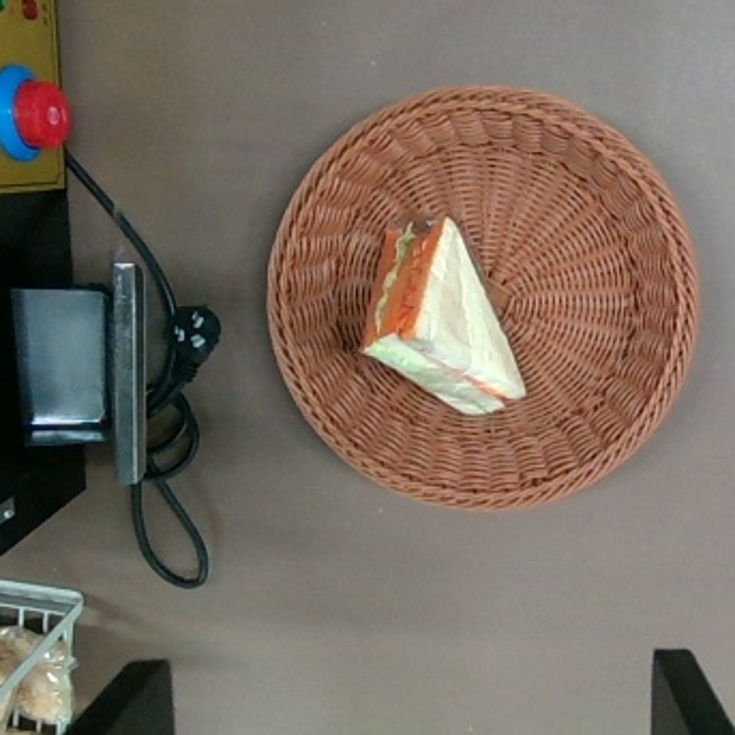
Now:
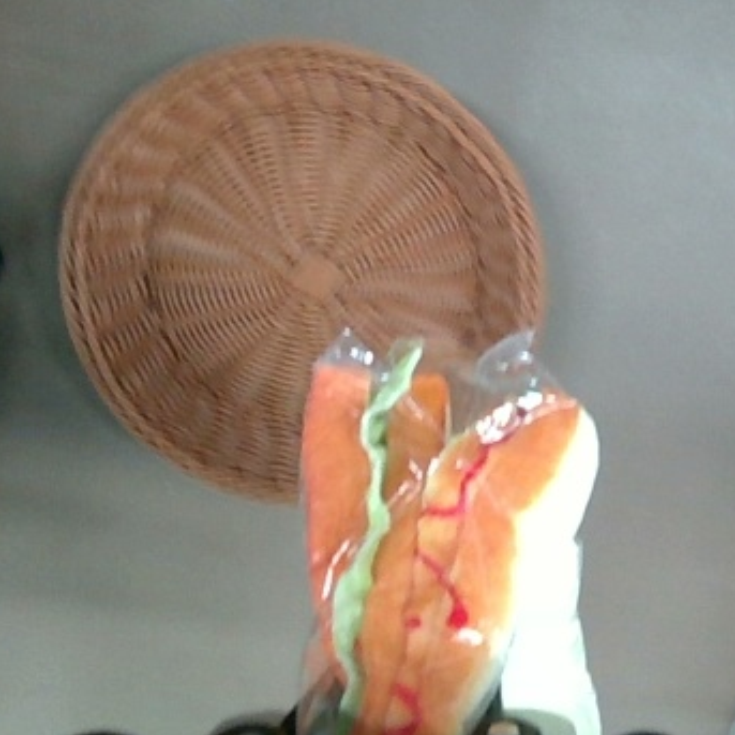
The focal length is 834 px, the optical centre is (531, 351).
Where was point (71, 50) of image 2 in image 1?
[252, 135]
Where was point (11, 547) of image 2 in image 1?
[255, 578]
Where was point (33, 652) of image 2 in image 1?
[283, 670]
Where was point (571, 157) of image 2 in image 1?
[702, 148]
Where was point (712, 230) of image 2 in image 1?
out of view
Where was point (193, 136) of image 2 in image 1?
[363, 189]
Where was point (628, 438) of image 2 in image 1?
out of view
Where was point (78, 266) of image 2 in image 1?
[284, 319]
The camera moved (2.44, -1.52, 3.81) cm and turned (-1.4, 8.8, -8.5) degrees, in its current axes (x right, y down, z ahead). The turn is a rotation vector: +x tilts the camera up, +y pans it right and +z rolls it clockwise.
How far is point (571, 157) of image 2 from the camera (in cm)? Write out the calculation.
In image 1: (702, 148)
Lens distortion: small
Corrected for the turn = (702, 148) rotated by (1.4, -8.8, 8.5) degrees = (602, 149)
Disparity in x = 602 - 571 = 31 px
Pixels from centre = 602 - 531 = 71 px
Depth = (focal length * move right - pixels from centre * move ahead) / disparity = (834 * 2.44 - 71 * 3.81) / 31 = (2034.96 - 270.51) / 31 = 1764.45 / 31 = 56.9 cm
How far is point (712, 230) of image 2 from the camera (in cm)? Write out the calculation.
In image 1: out of view, so can't triangulate
Estimated depth ~ 59.6 cm
